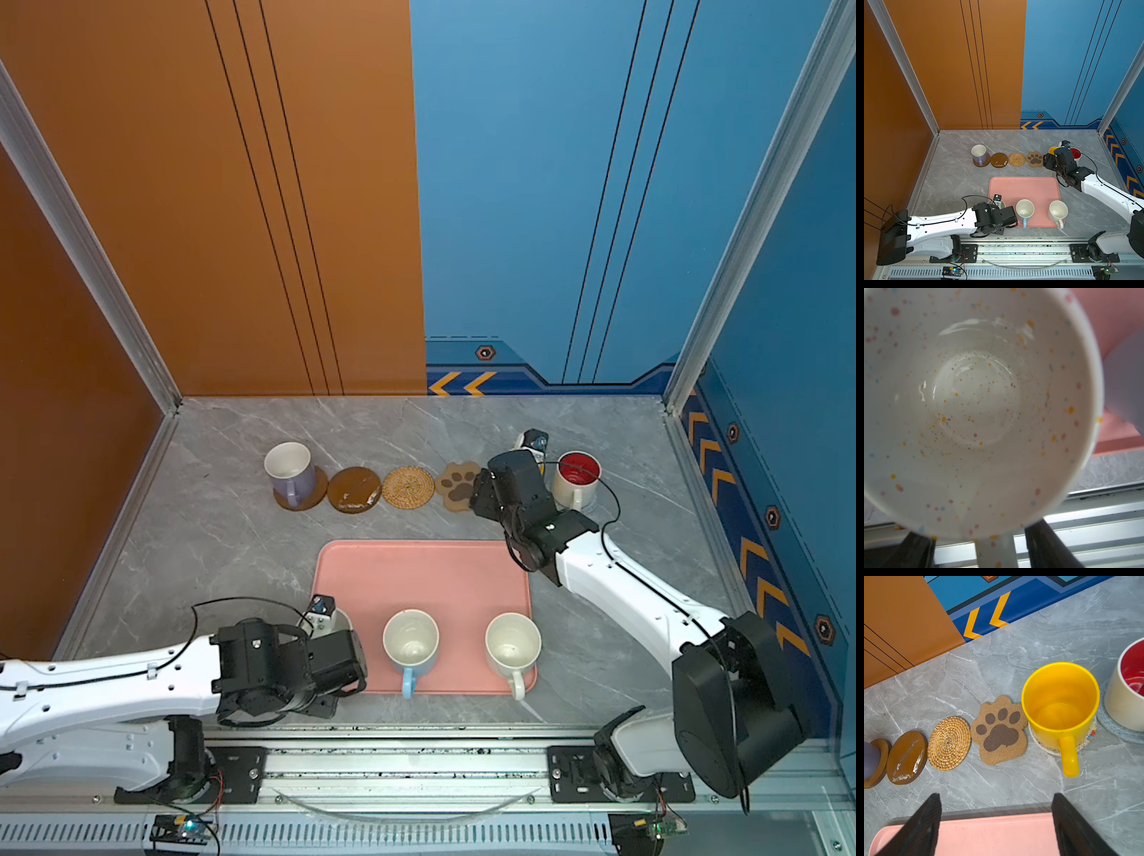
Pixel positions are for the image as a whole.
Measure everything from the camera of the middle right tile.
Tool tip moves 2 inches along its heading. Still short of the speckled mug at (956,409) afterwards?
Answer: Yes.
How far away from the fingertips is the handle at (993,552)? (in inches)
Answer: The handle at (993,552) is 1.1 inches away.
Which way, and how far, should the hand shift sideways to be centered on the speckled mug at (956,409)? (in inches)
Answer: 0.8 inches to the left, more or less.
